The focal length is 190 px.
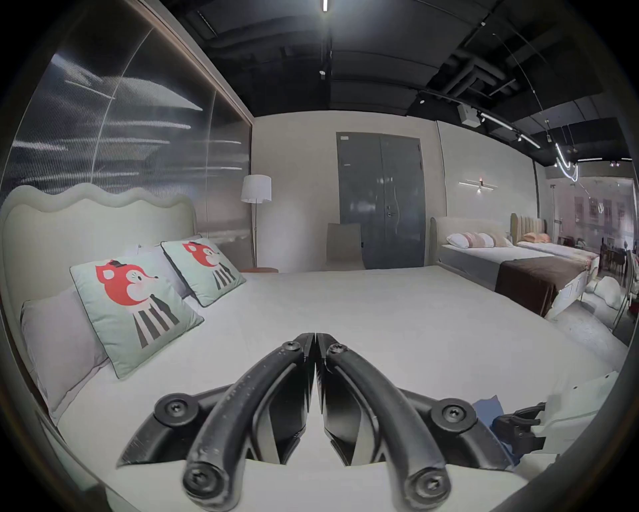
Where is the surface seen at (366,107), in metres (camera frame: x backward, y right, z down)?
(-2.385, 0.757, -2.397)

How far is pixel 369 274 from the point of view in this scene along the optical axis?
4.010ft

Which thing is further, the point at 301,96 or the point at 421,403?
the point at 301,96

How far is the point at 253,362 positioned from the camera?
0.434m

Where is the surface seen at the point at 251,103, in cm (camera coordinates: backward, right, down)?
(-250.9, -121.6, -271.3)

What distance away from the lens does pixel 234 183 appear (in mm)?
2202

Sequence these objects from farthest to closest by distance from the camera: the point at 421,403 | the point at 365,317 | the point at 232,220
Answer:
the point at 232,220 > the point at 365,317 > the point at 421,403

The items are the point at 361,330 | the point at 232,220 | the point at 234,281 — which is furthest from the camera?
the point at 232,220

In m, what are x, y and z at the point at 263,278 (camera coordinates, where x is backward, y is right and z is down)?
(-1.215, -0.374, 0.152)

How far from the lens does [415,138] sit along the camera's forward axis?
2.573m

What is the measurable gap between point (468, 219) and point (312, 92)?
136.99 inches

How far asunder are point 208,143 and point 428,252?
3.500 meters

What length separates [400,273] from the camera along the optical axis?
1.213m

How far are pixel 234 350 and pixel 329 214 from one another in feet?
8.269

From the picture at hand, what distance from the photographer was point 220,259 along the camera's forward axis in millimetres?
1029

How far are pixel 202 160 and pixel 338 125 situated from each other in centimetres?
215.3

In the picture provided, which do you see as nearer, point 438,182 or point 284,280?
point 284,280

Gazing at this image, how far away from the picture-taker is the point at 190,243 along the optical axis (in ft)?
2.899

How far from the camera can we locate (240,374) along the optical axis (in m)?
0.386

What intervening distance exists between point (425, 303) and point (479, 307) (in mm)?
259

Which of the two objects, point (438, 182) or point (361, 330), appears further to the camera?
point (438, 182)

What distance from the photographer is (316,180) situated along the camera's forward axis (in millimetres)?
2716

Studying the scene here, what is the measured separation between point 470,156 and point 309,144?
3.062 metres
